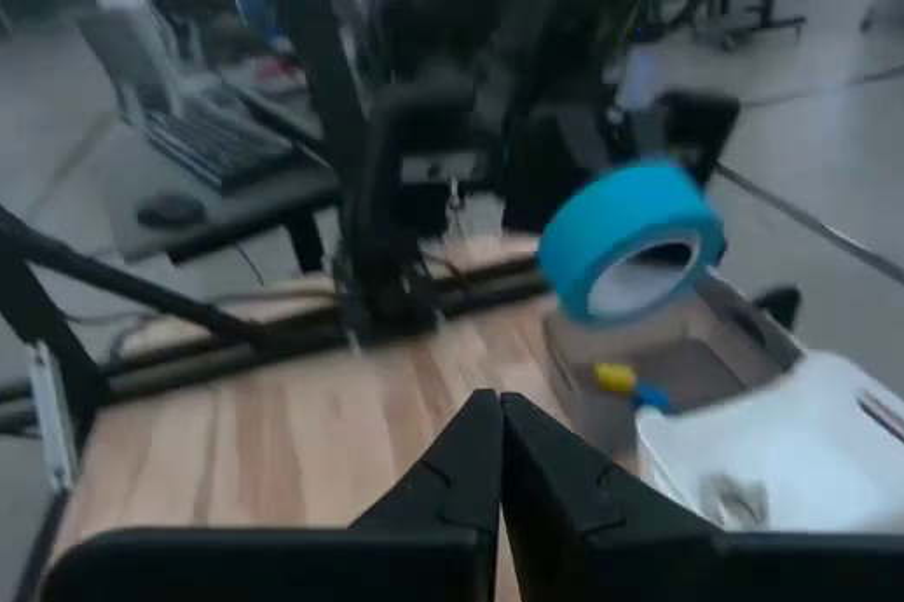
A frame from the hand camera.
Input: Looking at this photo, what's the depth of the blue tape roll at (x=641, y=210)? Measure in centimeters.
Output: roughly 18.0 cm
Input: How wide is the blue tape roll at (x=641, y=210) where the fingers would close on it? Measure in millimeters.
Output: roughly 56 mm
